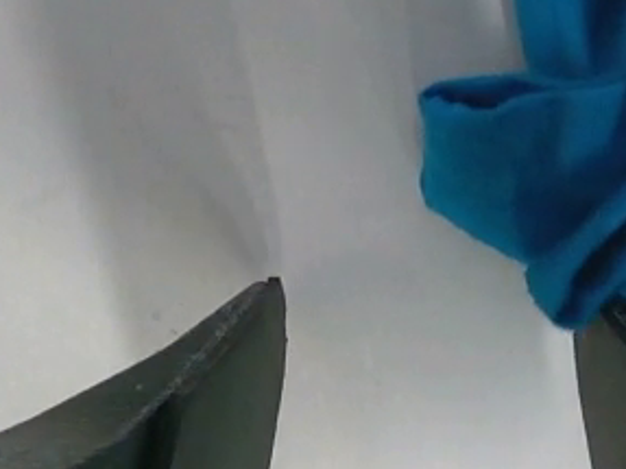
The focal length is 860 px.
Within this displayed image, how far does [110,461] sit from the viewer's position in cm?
7.9

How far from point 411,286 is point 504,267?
18mm

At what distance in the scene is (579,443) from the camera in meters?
0.17

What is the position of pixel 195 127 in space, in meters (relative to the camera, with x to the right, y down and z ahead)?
(-0.020, -0.018, 0.149)

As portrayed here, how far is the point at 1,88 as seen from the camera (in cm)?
14.7

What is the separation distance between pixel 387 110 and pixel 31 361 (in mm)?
80

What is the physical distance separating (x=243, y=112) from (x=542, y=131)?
53 mm

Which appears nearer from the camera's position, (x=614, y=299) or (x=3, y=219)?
(x=614, y=299)

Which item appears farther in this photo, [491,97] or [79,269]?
[79,269]

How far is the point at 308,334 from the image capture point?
0.16m

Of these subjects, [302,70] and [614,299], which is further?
[302,70]

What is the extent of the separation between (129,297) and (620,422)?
9.0 cm

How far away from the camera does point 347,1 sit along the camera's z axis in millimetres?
141

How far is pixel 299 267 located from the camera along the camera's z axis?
158 millimetres

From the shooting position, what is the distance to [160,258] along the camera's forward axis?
0.16 m

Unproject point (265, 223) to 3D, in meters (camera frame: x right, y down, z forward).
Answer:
(-0.008, -0.002, 0.155)

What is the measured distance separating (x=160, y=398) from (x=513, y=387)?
91 mm

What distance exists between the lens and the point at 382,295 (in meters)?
0.16

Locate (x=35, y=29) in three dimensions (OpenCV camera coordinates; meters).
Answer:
(-0.044, -0.033, 0.144)

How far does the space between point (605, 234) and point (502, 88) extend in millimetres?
26

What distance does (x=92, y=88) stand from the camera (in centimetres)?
14.7
